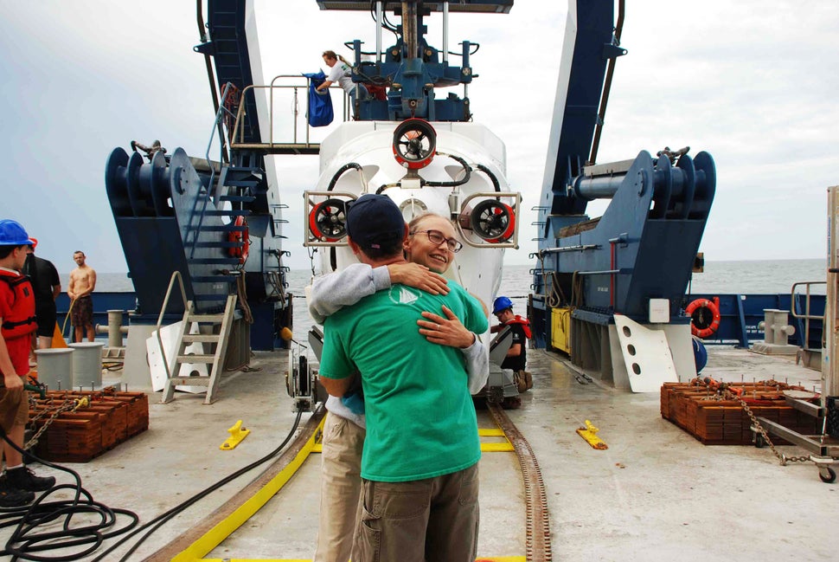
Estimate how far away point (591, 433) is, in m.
6.10
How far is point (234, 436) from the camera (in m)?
6.12
